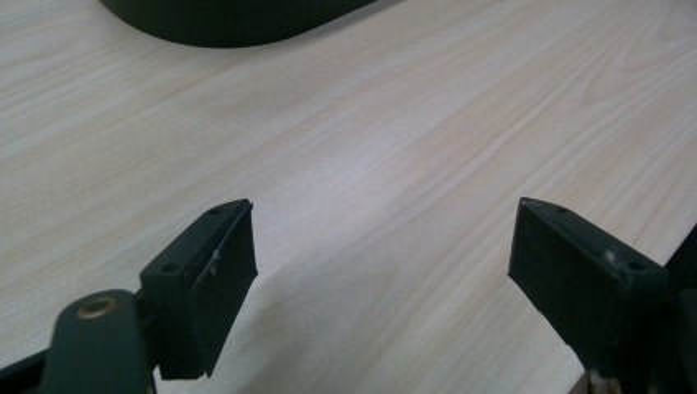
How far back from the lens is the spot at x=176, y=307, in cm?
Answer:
The distance between the lens and the spot at x=176, y=307 is 6.4 cm.
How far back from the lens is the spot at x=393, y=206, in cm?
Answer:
The distance between the lens and the spot at x=393, y=206 is 14.8 cm.
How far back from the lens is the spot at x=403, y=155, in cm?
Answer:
The distance between the lens and the spot at x=403, y=155 is 15.9 cm.
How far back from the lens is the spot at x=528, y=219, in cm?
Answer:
The distance between the lens and the spot at x=528, y=219 is 8.8 cm.
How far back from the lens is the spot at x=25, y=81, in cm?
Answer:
The distance between the lens and the spot at x=25, y=81 is 15.3 cm.
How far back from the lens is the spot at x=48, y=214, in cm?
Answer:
The distance between the lens and the spot at x=48, y=214 is 13.2 cm.
